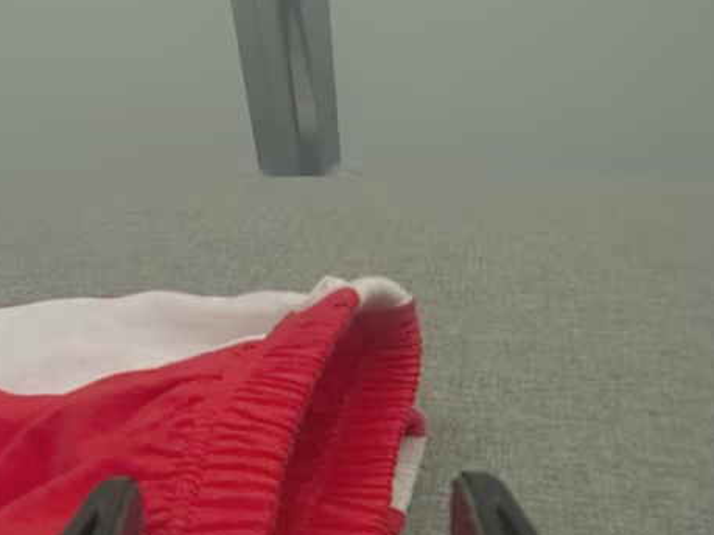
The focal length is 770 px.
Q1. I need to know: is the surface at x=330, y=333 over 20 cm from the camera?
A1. No

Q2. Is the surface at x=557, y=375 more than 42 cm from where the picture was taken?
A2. No

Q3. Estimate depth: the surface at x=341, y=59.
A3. 62.4 cm

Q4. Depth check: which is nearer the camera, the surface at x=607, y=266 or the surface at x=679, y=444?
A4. The surface at x=679, y=444

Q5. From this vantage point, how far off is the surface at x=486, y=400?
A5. 20.7 cm

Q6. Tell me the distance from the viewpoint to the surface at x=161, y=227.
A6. 31.9 cm

